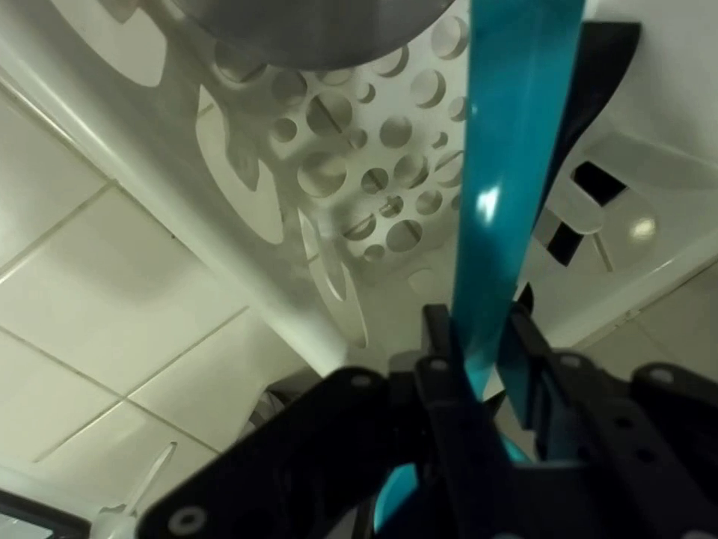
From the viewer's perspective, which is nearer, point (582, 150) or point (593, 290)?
point (593, 290)

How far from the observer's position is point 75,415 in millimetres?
378

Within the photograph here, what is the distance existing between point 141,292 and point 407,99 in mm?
195

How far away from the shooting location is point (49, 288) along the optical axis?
0.319m

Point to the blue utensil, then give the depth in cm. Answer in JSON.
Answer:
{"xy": [510, 150], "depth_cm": 11.2}

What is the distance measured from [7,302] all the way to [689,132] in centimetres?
38.8

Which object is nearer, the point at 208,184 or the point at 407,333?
the point at 208,184

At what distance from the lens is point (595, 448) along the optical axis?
9.2 cm

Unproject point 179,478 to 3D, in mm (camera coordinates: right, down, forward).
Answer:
(-144, 168, 444)

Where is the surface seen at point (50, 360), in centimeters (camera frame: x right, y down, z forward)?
(-19.1, 5.6, 34.7)

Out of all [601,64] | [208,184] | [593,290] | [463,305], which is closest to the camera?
[463,305]

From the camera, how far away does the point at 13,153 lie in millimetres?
275

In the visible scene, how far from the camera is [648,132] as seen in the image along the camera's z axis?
1.066 ft

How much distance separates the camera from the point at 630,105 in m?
0.326

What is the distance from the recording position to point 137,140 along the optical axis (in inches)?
6.96

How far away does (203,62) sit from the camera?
267mm

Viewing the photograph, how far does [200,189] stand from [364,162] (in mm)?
143
